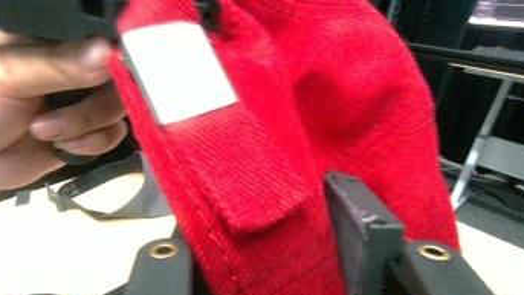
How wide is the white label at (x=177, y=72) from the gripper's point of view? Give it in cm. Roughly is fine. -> 3 centimetres
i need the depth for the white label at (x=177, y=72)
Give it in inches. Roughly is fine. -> 4 inches
